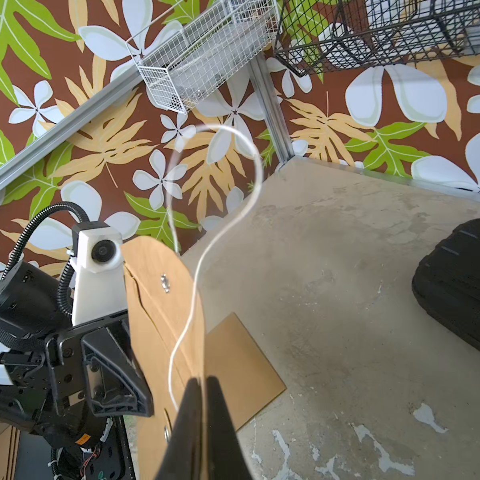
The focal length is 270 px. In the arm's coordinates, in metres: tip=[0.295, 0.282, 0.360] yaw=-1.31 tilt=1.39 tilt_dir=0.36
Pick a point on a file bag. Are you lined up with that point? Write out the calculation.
File bag: pixel (163, 316)
Where the gripper would land if lowered vertically: below the image
Gap right in the image ≈ -0.030 m
Gap up in the image ≈ 0.048 m
Image right, in the arm's axes = (cos(yaw), sin(yaw)) = (cos(-1.31), sin(-1.31)) = (0.258, -0.966)
Image up, in the arm's axes = (-sin(yaw), cos(yaw)) = (0.966, 0.258)
Move = gap right × image right + gap up × image up = -0.030 × (0.258, -0.966) + 0.048 × (0.966, 0.258) = (0.039, 0.041) m
Goal = tip + move = (0.295, 0.282) + (0.039, 0.041) = (0.334, 0.323) m
Distance to move = √(0.039² + 0.041²) = 0.057 m
Lined up (within 0.02 m)? 0.057 ≥ 0.02, so no
